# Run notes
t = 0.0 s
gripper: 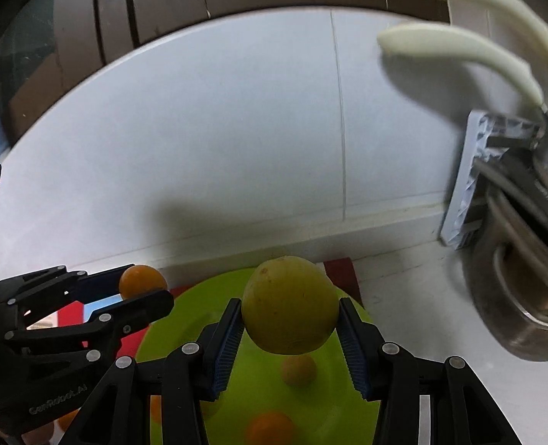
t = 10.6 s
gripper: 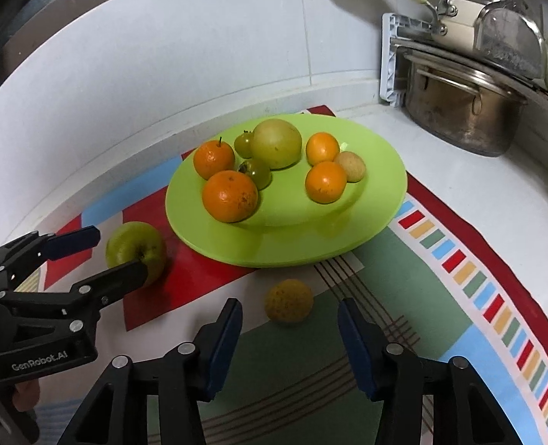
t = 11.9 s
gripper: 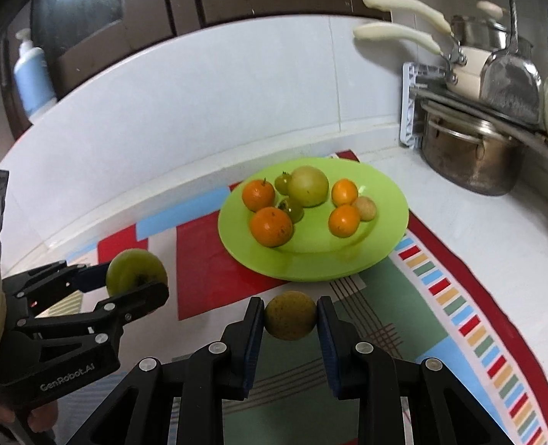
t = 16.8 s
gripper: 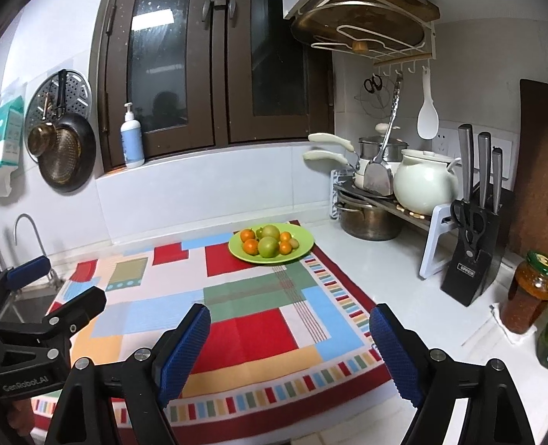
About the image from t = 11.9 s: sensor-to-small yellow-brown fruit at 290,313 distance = 10.5 cm
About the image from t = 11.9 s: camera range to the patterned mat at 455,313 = 14.8 cm
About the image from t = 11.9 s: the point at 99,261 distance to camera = 28.9 cm
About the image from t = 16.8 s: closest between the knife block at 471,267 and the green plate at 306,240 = the knife block
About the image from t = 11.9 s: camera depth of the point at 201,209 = 32.6 cm
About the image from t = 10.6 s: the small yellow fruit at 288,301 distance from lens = 11.9 cm
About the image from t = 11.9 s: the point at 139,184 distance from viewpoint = 31.8 cm
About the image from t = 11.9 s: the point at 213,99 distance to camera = 28.4 cm
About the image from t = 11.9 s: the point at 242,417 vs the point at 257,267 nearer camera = the point at 242,417
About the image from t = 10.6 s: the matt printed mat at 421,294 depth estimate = 12.5 cm
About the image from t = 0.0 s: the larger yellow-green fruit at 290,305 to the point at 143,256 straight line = 21.5 cm
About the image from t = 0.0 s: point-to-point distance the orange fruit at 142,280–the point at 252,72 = 16.3 cm
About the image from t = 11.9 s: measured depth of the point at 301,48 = 26.9 cm
